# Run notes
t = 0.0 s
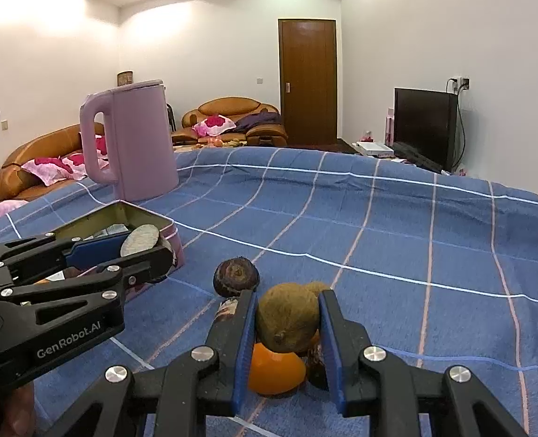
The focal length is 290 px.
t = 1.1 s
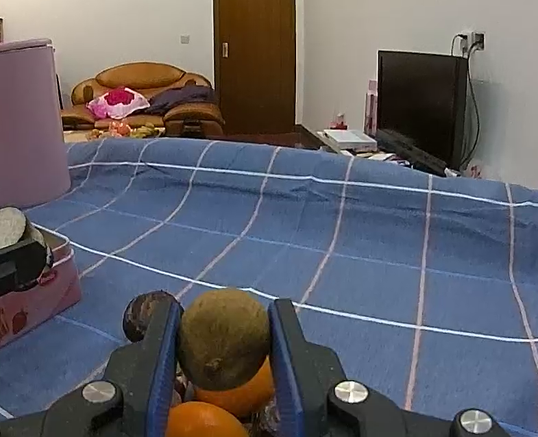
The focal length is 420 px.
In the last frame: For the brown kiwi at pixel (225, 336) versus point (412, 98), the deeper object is point (412, 98).
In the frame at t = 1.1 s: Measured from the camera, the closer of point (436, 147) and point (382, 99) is point (436, 147).
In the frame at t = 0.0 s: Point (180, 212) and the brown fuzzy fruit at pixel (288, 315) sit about 349mm from each other.
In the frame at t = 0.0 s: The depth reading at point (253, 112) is 3867mm.
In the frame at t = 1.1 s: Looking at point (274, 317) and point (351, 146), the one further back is point (351, 146).
